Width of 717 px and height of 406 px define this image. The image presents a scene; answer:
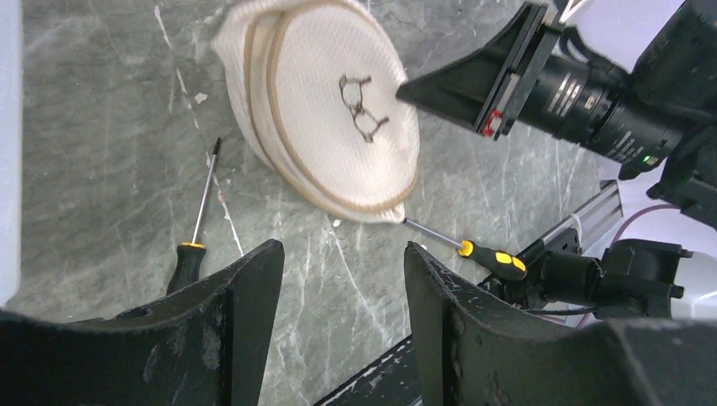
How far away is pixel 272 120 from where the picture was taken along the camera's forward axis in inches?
9.19

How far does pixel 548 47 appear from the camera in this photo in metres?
0.26

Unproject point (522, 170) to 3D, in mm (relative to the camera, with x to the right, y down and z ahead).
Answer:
(219, -46, 481)

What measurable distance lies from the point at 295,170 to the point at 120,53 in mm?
130

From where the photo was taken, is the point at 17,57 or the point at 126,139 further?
the point at 126,139

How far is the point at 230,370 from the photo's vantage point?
8.8 centimetres

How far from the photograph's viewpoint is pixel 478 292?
3.63 inches

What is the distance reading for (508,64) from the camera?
0.27 m

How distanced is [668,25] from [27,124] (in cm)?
37.4

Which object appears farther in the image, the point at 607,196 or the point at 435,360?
the point at 607,196

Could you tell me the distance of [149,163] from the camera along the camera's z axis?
0.23m

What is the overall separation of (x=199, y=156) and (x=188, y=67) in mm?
61

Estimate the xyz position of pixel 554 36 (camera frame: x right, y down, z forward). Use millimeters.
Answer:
(139, -119, 255)

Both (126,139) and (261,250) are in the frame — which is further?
(126,139)

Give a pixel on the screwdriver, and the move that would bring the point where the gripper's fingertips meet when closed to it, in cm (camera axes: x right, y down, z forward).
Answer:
(186, 261), offset (-10.3, 1.9, 8.3)

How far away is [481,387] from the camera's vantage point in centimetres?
5.9

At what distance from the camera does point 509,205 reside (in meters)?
0.46

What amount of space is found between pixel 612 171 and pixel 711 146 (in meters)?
0.47
